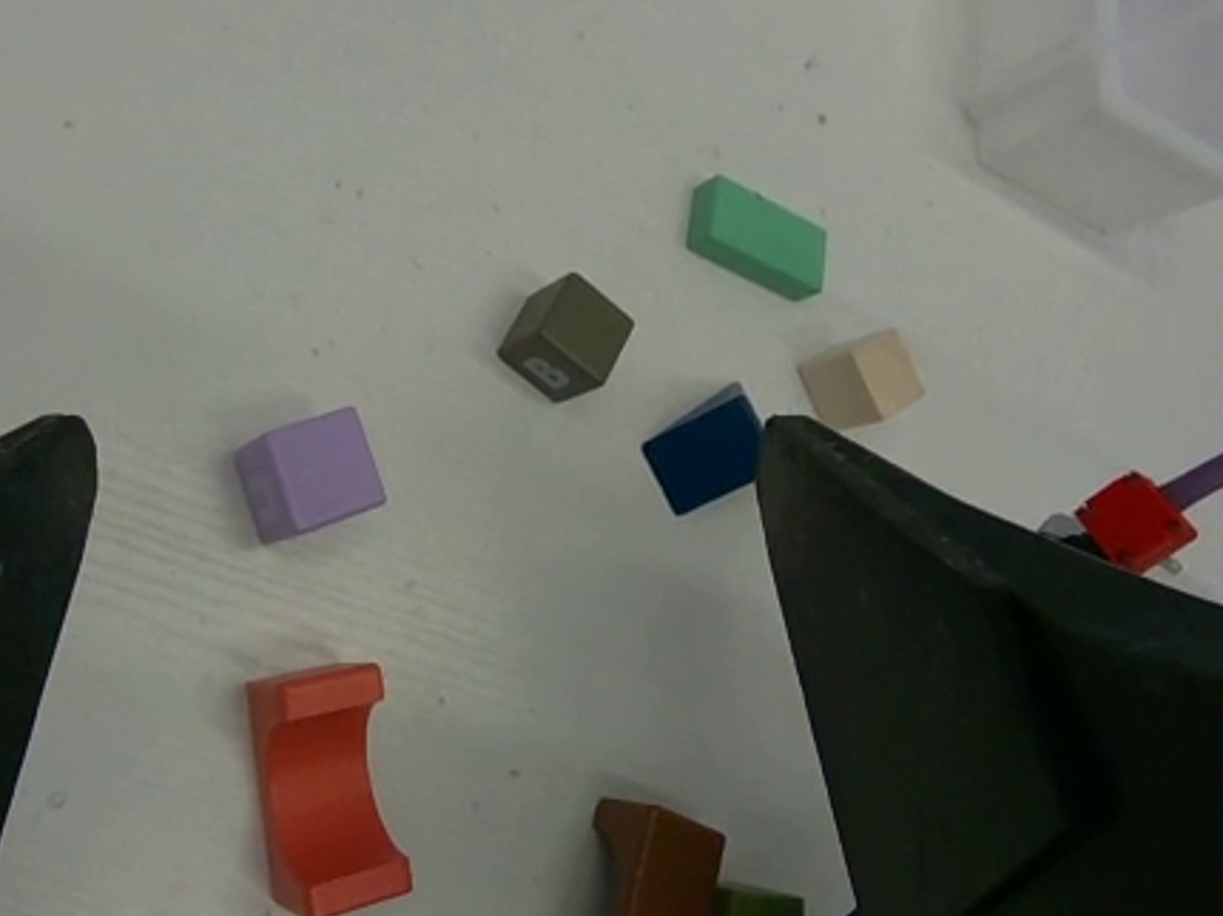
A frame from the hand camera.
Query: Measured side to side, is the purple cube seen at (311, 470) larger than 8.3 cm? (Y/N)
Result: N
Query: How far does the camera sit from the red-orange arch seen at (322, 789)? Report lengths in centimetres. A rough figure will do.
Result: Around 30 cm
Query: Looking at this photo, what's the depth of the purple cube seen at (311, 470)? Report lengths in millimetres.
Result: Around 307 mm
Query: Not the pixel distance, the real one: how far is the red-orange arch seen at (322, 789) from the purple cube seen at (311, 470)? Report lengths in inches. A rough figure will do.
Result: Around 3 in
